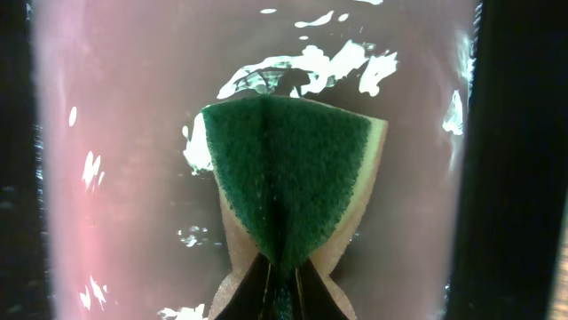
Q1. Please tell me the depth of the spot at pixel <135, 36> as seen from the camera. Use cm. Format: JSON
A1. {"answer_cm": 11.1}

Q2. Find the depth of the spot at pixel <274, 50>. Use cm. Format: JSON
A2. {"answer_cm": 11.0}

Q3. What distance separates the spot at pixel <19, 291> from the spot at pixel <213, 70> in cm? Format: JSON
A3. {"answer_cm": 11.9}

